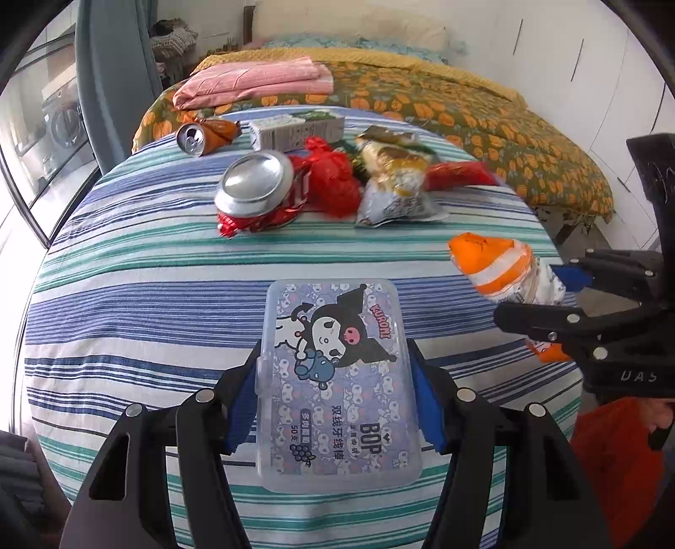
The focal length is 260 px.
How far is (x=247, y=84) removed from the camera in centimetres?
39.0

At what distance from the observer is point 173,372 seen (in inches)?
5.24

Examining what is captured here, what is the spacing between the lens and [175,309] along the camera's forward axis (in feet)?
0.524

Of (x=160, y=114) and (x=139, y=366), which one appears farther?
(x=160, y=114)

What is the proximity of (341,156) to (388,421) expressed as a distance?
22.0 cm

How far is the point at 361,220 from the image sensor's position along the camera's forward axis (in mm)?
216

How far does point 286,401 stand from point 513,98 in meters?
1.796

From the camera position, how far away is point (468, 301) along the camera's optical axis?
18.4 centimetres

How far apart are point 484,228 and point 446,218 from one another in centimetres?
4.8

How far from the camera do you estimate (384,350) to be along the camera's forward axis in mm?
97

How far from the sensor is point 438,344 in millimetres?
161

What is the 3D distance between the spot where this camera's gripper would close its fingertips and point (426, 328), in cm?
7.4

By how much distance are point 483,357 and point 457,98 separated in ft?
2.758

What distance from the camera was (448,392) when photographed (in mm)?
77

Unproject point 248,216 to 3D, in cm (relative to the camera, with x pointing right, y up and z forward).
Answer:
(-6.1, 4.6, 16.9)

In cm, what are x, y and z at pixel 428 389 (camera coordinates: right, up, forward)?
(3.2, -3.7, 8.1)

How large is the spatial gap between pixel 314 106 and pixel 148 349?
48.5 cm

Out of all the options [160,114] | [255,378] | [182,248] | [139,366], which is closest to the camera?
[255,378]

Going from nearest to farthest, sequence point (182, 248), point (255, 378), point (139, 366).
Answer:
point (255, 378) < point (139, 366) < point (182, 248)

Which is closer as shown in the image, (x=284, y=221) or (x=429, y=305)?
(x=429, y=305)

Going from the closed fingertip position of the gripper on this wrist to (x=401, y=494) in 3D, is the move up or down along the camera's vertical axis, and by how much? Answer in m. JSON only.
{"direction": "down", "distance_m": 0.083}

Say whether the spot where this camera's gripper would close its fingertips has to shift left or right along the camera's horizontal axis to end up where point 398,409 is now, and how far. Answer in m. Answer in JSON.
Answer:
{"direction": "right", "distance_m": 0.023}

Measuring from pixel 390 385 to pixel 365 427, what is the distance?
1.8 cm

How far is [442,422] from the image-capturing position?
2.61 inches

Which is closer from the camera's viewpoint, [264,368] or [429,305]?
[264,368]

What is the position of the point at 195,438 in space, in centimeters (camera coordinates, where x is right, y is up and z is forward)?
(-3.9, -4.3, 5.4)

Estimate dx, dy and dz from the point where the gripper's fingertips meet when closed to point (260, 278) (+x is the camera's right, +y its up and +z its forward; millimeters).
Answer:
(-54, 38, 51)
